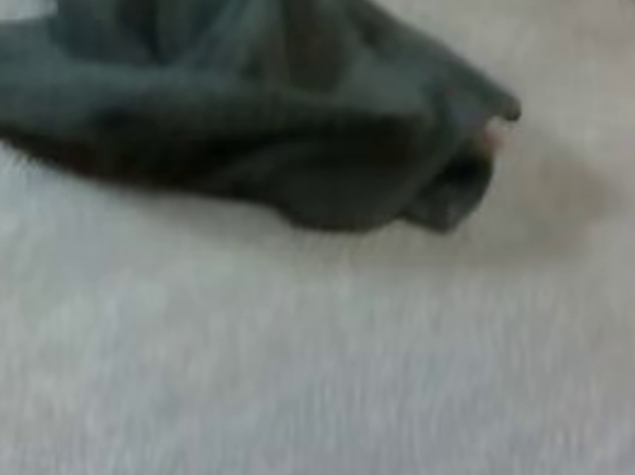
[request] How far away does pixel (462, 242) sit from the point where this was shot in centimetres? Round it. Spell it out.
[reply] Fifty-two centimetres
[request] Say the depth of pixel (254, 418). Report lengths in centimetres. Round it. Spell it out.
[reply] Forty-three centimetres
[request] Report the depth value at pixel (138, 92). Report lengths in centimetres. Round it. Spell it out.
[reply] Forty-nine centimetres
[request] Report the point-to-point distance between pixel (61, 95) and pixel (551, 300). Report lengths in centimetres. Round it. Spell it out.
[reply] Eighteen centimetres
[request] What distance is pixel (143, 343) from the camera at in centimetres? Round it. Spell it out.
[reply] Forty-four centimetres
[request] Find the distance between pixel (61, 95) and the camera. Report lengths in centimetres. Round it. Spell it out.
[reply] Forty-nine centimetres
